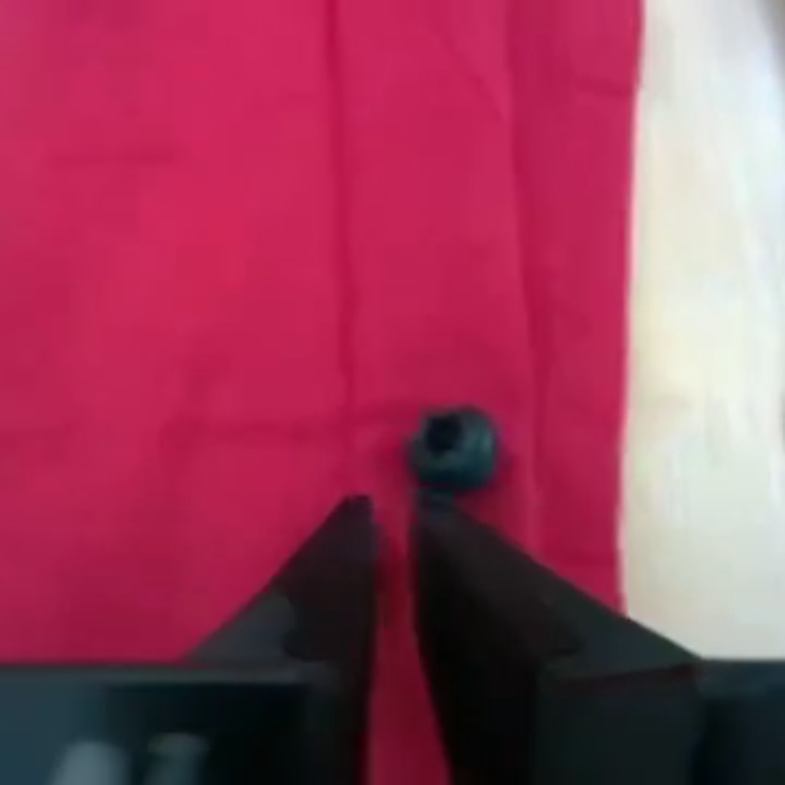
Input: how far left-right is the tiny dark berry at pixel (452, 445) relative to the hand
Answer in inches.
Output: Right by 0.4 in
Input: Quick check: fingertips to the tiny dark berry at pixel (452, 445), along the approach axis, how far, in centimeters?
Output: 0.9 cm
